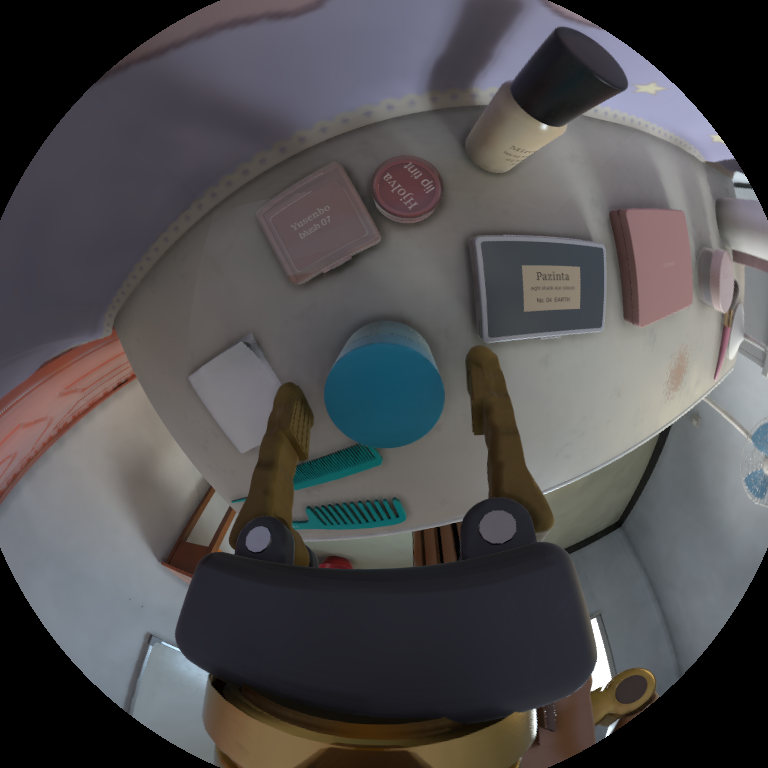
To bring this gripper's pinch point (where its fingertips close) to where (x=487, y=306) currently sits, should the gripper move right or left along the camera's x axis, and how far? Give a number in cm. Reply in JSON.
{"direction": "right", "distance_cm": 5.9}

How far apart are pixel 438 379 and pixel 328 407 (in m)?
0.056

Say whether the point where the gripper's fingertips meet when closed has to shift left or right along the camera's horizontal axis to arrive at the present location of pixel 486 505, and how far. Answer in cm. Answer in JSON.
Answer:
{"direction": "right", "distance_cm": 2.5}

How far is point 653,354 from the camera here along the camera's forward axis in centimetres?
14.4

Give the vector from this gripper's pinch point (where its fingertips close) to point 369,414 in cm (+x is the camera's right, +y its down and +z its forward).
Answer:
(-0.7, 1.4, -1.0)

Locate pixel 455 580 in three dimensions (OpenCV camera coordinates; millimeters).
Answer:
(12, 33, 32)

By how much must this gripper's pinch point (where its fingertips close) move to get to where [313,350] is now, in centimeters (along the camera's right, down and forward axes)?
(-4.7, -2.4, 2.6)

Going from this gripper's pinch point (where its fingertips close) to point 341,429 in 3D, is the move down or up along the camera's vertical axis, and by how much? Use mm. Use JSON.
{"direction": "down", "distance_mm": 22}

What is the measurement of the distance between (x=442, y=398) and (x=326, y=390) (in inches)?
2.22

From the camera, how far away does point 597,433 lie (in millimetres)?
187

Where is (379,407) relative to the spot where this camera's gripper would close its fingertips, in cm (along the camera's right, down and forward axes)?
(-0.2, 1.0, -1.3)

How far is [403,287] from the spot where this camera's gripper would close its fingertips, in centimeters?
6.0

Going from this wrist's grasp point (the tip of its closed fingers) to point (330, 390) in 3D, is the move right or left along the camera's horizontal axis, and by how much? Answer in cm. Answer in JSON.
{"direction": "left", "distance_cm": 2.6}

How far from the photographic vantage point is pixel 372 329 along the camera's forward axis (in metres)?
0.134

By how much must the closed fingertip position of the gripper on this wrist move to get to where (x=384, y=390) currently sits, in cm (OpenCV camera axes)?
(0.0, 0.1, -1.7)

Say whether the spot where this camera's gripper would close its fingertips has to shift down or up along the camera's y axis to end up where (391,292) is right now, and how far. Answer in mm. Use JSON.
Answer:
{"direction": "up", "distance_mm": 56}

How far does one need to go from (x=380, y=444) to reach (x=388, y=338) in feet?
0.188

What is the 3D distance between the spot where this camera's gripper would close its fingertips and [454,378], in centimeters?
5.8

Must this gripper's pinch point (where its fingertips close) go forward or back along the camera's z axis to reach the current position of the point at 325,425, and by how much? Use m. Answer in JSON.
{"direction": "forward", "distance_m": 0.053}

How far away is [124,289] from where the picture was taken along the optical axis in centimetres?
13.1
